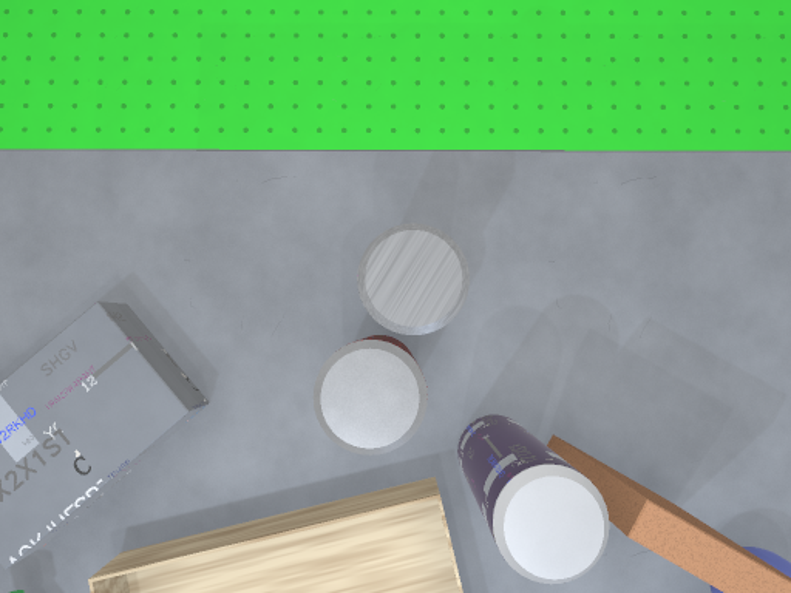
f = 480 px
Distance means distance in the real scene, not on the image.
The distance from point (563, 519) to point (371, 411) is 9.8 cm.
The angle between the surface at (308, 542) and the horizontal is 0°.
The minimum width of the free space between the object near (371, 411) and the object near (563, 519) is 4.7 cm.
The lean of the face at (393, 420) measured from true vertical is 90°.
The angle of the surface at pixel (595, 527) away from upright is 88°.
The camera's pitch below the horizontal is 86°.
